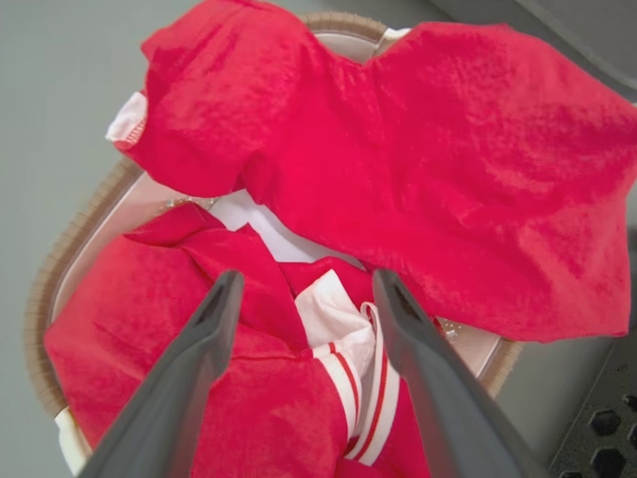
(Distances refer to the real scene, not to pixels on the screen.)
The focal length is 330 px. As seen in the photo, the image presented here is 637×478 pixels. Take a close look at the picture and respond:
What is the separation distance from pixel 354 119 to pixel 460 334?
0.511 feet

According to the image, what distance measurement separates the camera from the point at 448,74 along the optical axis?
18.9cm

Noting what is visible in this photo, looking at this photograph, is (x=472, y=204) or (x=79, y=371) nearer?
(x=79, y=371)

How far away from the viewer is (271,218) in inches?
10.27

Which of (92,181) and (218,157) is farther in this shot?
(92,181)

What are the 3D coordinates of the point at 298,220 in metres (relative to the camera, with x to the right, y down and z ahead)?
(-0.015, -0.014, 0.246)

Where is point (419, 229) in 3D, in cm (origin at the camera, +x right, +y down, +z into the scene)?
(6.8, -0.6, 22.1)

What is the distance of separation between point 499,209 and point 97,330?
22.7 centimetres

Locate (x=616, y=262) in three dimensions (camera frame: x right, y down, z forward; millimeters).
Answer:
(179, 14, 194)

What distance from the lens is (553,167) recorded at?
185 millimetres

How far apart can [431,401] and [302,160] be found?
19.2 centimetres

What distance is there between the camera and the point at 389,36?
0.680 feet

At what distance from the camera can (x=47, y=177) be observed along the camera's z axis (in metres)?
0.316

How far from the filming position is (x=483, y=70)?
18.1cm

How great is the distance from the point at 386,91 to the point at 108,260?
7.48 inches

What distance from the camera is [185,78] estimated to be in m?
0.170

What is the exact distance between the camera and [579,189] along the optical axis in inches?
7.25

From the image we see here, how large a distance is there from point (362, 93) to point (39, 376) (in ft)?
0.794

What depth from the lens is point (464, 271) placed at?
0.644 ft

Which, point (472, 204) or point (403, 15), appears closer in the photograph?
point (472, 204)

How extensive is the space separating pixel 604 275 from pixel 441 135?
4.91 inches

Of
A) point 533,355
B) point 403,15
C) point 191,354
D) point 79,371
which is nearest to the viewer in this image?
point 191,354

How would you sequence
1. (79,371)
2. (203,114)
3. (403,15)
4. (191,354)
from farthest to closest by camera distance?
(403,15)
(203,114)
(79,371)
(191,354)
